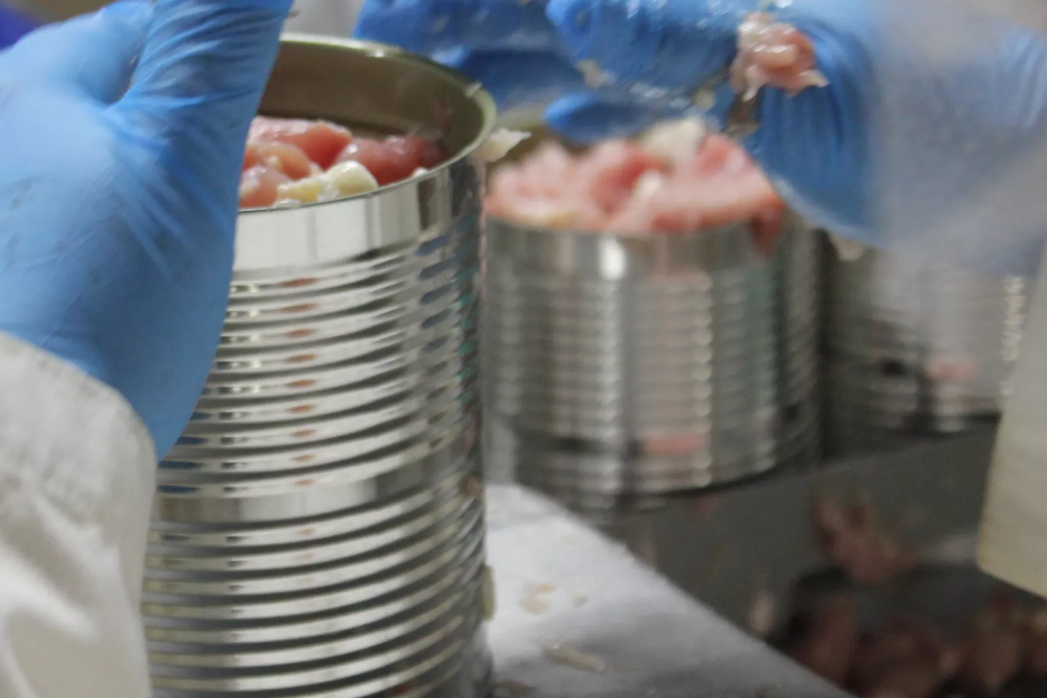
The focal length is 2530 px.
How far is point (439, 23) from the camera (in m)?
0.69
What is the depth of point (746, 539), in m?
0.76
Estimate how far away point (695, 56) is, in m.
0.64
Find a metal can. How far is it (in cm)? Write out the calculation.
Position in the image: (649, 359)
Edges: (487, 367), (815, 348)
Apparent span = √((815 - 487)² + (367 - 348)²) = 329 px
Physical span ≈ 9.9 cm
Distance = focal length × physical span / apparent span = 2530 × 9.9 / 329 = 76.1 cm
